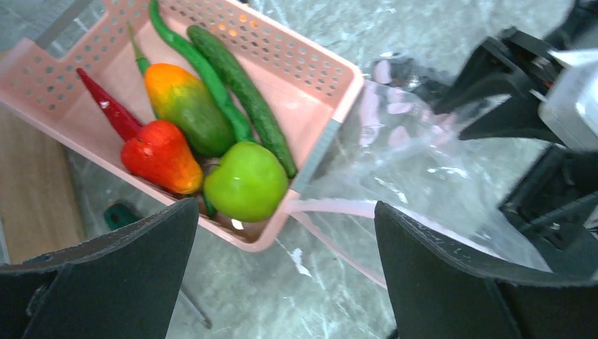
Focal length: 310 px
To drag the pink perforated basket @ [308, 81] across to the wooden board @ [42, 227], does it go up or down in the image? down
In this view, is the red chili @ [125, 123] located to the left of the fingertips? Yes or no? Yes
If we want the gripper closer to the lime-green apple @ [245, 185], do we nudge it right or left? left
